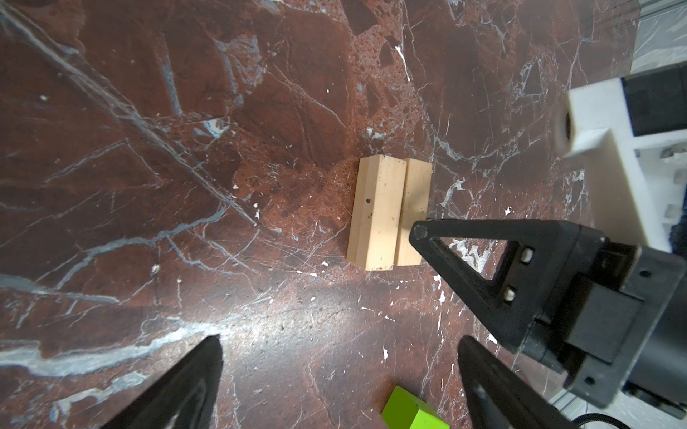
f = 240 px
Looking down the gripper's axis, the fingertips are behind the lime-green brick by 0.06 m.
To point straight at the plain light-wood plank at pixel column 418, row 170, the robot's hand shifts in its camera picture up.
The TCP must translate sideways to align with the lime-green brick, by 0.06 m to the right.
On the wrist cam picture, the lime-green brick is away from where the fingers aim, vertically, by 0.16 m down.
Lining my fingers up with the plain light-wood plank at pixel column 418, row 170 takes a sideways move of 0.06 m to the right.
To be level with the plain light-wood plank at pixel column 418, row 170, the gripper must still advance 0.11 m.
